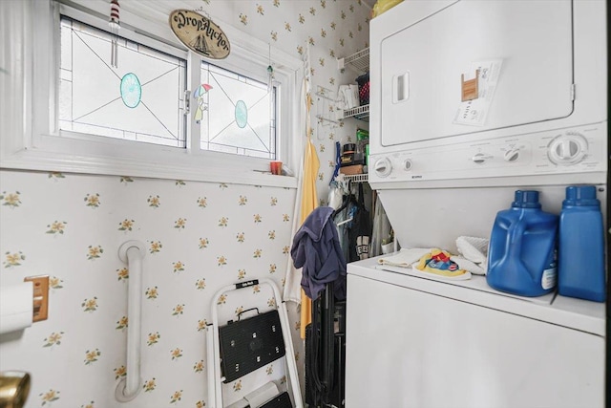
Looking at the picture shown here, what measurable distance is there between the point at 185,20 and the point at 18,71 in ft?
2.04

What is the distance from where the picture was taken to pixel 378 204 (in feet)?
5.96

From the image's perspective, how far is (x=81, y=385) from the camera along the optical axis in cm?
98

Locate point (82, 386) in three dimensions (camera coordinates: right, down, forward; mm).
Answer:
(-819, 670, 977)

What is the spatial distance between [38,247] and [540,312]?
4.93 feet

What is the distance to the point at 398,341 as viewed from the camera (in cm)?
88

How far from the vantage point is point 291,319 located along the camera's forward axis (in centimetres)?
166

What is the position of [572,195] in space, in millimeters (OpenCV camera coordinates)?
(709, -23, 706)

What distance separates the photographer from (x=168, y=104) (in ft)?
4.32

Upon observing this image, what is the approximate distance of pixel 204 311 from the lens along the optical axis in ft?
4.25

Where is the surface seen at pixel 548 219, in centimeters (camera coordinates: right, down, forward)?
(66, 4, 72)

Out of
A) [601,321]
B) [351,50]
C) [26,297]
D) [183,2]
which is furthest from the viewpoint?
[351,50]

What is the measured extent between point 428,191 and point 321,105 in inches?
42.6

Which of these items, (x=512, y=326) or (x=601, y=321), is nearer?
(x=601, y=321)

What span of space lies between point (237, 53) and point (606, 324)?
1.74 m

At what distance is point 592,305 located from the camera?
2.13ft

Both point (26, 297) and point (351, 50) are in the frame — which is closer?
point (26, 297)

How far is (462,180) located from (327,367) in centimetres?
110

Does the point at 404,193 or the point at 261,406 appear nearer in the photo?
the point at 404,193

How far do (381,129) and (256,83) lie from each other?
0.94m

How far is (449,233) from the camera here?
3.44 feet

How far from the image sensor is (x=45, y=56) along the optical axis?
3.17 feet

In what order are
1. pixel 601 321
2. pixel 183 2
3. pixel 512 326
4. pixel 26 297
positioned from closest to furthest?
pixel 601 321 < pixel 512 326 < pixel 26 297 < pixel 183 2
